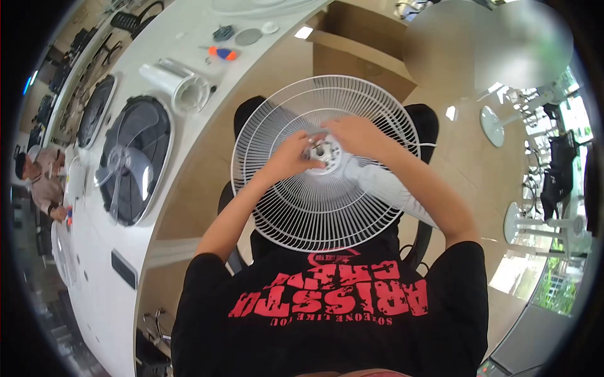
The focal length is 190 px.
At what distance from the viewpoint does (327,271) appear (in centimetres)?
29.5

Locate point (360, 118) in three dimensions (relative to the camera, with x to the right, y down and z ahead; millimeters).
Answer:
(116, -143, 374)

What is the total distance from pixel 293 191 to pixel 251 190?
0.117 meters

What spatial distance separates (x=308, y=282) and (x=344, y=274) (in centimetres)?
6.2

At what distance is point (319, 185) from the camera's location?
1.419 feet

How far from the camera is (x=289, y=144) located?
0.408m

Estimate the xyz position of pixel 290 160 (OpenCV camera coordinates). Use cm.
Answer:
(-3.0, -5.5, 39.3)

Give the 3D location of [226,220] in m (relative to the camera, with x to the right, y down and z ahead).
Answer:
(-0.144, 0.060, 0.330)

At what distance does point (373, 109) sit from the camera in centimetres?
44.2

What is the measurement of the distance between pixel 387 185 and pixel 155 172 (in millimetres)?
539

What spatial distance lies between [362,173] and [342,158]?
5.9 cm

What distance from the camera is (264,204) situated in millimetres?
450

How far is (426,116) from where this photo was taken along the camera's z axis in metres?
0.438

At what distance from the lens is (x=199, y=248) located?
1.102 feet

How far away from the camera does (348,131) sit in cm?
36.1

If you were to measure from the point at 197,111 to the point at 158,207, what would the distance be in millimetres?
265

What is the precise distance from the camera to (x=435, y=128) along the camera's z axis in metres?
0.447

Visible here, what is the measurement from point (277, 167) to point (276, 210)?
107 millimetres
